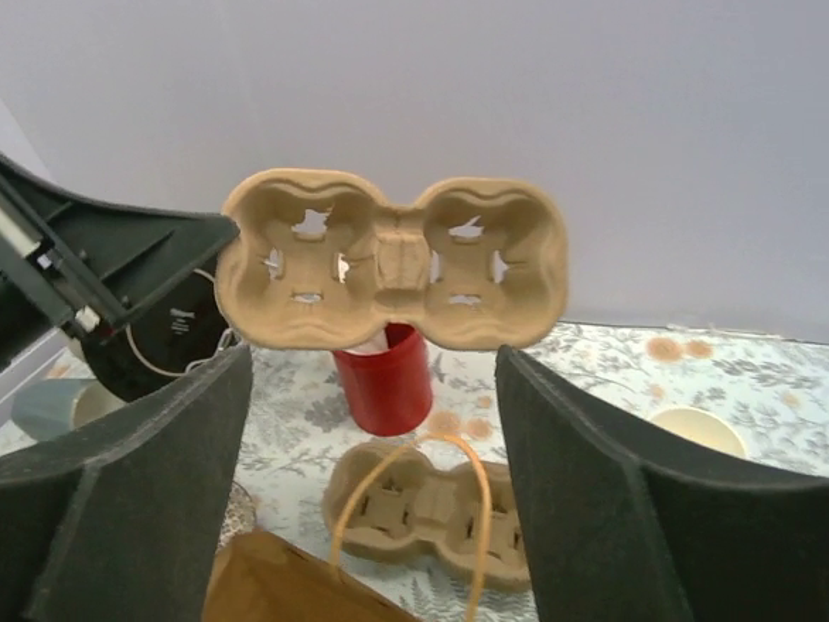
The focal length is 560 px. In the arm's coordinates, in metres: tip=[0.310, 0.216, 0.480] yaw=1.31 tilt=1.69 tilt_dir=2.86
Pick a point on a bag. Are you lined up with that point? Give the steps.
Bag: at (265, 580)
Going straight down, the gripper lands: below the picture
Offset right in the picture ≈ -0.115 m
Offset up in the picture ≈ 0.037 m
Picture right, in the arm's axes = (cos(yaw), sin(yaw)) = (cos(1.31), sin(1.31)) = (0.258, 0.966)
Picture up, in the arm's axes = (-sin(yaw), cos(yaw)) = (-0.966, 0.258)
Move = offset right * picture right + offset up * picture up = -0.115 * (0.258, 0.966) + 0.037 * (-0.966, 0.258) = (-0.065, -0.102) m
New position = tip + move = (0.310, 0.216) + (-0.065, -0.102) = (0.245, 0.114) m
Distance to move = sqrt((-0.065)^2 + (-0.102)^2) = 0.121 m
Lined up (within 0.02 m)? 0.121 >= 0.02, so no
